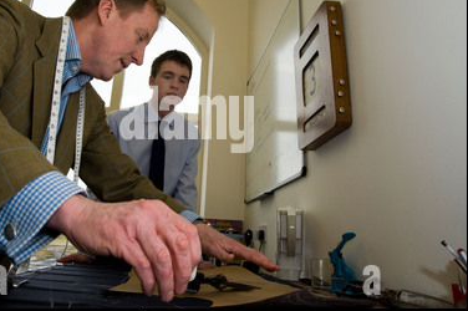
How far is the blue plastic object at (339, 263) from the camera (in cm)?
93.0
